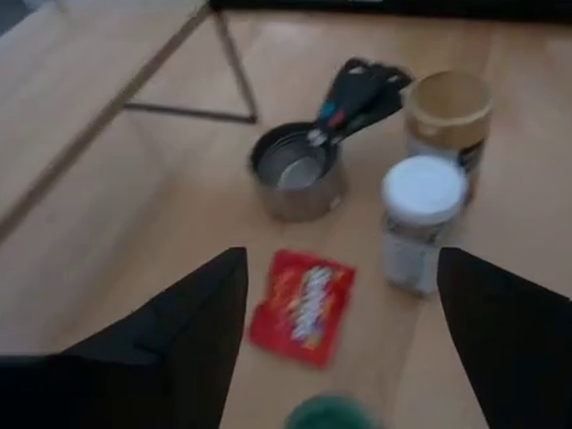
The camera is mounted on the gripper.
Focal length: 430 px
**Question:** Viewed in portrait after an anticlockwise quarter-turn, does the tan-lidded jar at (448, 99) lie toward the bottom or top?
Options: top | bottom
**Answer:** top

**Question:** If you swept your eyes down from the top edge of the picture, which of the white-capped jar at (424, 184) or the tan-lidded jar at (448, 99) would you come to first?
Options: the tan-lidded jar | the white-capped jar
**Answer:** the tan-lidded jar

